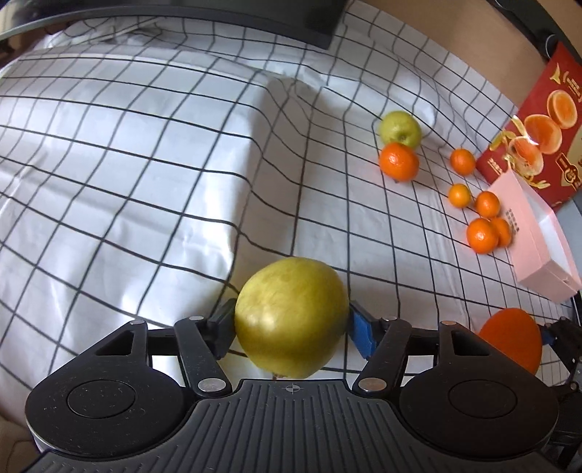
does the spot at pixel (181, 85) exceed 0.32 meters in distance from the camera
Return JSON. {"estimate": false}
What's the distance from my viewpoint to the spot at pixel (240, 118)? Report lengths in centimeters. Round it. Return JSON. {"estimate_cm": 21}
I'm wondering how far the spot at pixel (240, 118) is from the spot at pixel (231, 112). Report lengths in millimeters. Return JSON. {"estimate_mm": 10}
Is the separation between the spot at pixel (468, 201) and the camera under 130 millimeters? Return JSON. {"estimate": false}
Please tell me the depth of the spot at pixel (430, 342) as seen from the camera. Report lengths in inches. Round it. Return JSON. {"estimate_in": 3}
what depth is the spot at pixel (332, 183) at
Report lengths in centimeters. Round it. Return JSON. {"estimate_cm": 26}
